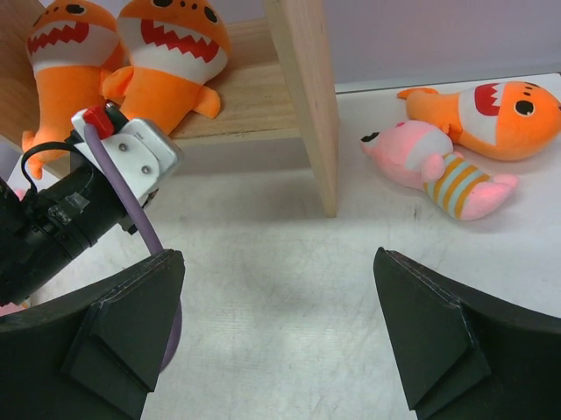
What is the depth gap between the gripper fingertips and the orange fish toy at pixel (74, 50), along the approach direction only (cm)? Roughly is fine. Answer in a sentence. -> Moving straight along its axis, the tool tip reaches the level of the orange fish toy at pixel (74, 50) after 32 cm.
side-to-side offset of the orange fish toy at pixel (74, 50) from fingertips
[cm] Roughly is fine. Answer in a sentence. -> The off-center distance of the orange fish toy at pixel (74, 50) from the gripper centerline is 23 cm left.
